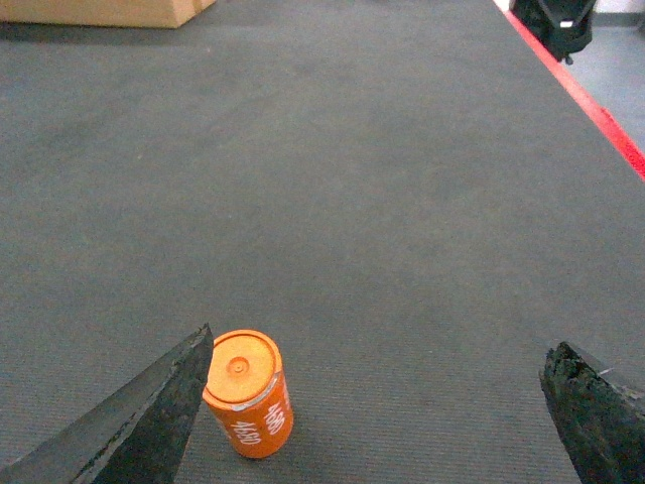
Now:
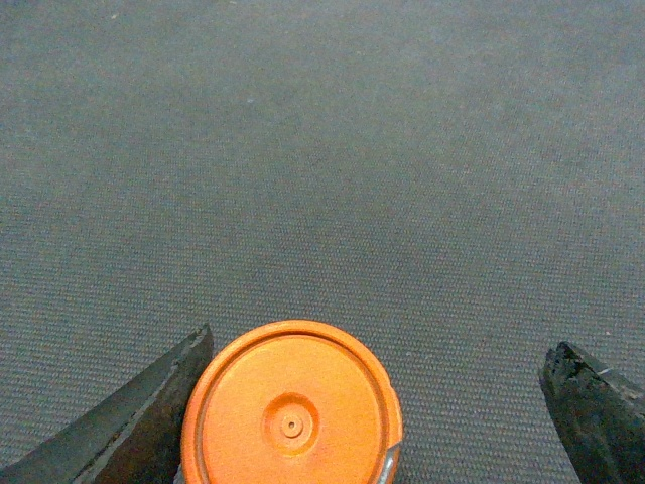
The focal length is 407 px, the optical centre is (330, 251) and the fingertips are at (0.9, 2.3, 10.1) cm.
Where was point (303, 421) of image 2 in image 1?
[243, 366]
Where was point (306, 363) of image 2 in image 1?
[245, 345]
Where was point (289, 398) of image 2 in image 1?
[238, 358]
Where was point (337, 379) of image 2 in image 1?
[256, 350]
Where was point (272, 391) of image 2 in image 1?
[230, 355]
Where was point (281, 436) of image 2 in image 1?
[234, 371]
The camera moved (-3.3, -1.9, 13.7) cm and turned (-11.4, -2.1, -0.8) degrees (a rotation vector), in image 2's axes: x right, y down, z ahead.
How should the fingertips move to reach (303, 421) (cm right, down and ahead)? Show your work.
Same point in image 1: (243, 366)
Lens distortion: small
With the camera's turn undone = (243, 366) rotated by (11.4, 2.1, 0.8) degrees = (260, 281)
Shift in y = 281 - 421 = -140 px
Pixels from centre = 281 - 251 = 30 px
Depth = (focal length × move down - pixels from centre × move ahead) / shift = (407 × (-1.9) - 30 × 13.7) / (-140) = (-773.3 - 411) / (-140) = -1184.3 / (-140) = 8.5 cm
Right of the camera = (x - centre x) × depth / focal length = (303 - 330) × 8.5 / 407 = -0.6 cm
Down from the camera = (y - centre y) × depth / focal length = (421 - 251) × 8.5 / 407 = 3.6 cm
Offset = (right, down, depth) - fingertips = (-0.6, 3.6, 8.5) - (0.9, 2.3, 10.1) = (-1.5, 1.3, -1.6) cm
Would the fingertips close on that exact spot? yes
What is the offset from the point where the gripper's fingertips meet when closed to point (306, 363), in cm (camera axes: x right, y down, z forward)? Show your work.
Same point in image 1: (245, 345)
Lens distortion: small
With the camera's turn undone = (245, 345) rotated by (11.4, 2.1, 0.8) degrees = (262, 261)
Shift in y = 261 - 363 = -102 px
Pixels from centre = 261 - 251 = 10 px
Depth = (focal length × move down - pixels from centre × move ahead) / shift = (407 × (-1.9) - 10 × 13.7) / (-102) = (-773.3 - 137) / (-102) = -910.3 / (-102) = 8.9 cm
Right of the camera = (x - centre x) × depth / focal length = (306 - 330) × 8.9 / 407 = -0.5 cm
Down from the camera = (y - centre y) × depth / focal length = (363 - 251) × 8.9 / 407 = 2.4 cm
Offset = (right, down, depth) - fingertips = (-0.5, 2.4, 8.9) - (0.9, 2.3, 10.1) = (-1.4, 0.1, -1.2) cm
Would the fingertips close on that exact spot? yes
